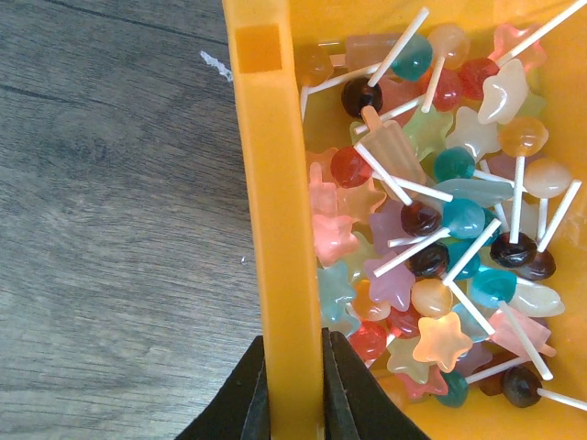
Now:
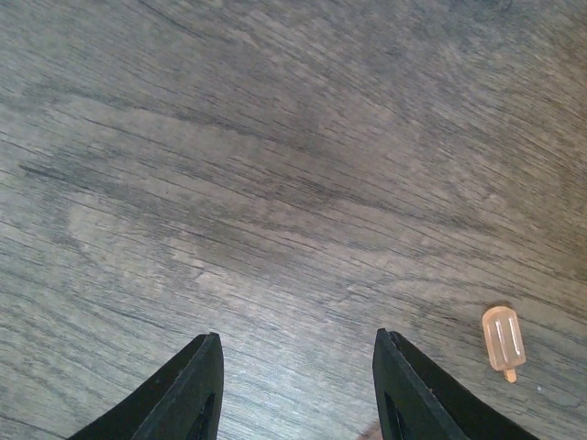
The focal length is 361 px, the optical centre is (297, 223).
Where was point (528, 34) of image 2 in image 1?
[136, 176]
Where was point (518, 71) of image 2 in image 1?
[138, 217]
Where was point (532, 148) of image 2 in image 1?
[181, 291]
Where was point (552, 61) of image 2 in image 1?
[173, 197]
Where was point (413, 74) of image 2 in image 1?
[21, 251]
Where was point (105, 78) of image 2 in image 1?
out of view
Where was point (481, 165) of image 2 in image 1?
[129, 322]
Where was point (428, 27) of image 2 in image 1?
[21, 200]
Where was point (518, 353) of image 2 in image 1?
out of view
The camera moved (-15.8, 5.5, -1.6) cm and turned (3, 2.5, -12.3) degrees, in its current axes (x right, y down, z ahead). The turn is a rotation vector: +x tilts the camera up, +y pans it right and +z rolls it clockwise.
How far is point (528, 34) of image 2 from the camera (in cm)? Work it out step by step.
In image 1: (136, 176)
Lens distortion: small
Corrected for the turn = (136, 176) rotated by (-3, -2.5, 12.3) degrees = (130, 159)
Disparity in x = 130 - 528 = -398 px
Pixels from centre = 130 - 297 = -167 px
Depth = (focal length * move right - pixels from centre * move ahead) / disparity = (361 * (-15.8) - (-167) * (-1.6)) / (-398) = (-5703.8 - 267.2) / (-398) = -5971 / (-398) = 15.0 cm
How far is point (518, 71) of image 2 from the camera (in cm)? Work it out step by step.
In image 1: (138, 217)
Lens distortion: small
Corrected for the turn = (138, 217) rotated by (-3, -2.5, 12.3) degrees = (122, 200)
Disparity in x = 122 - 518 = -396 px
Pixels from centre = 122 - 297 = -175 px
Depth = (focal length * move right - pixels from centre * move ahead) / disparity = (361 * (-15.8) - (-175) * (-1.6)) / (-396) = (-5703.8 - 280) / (-396) = -5983.8 / (-396) = 15.1 cm
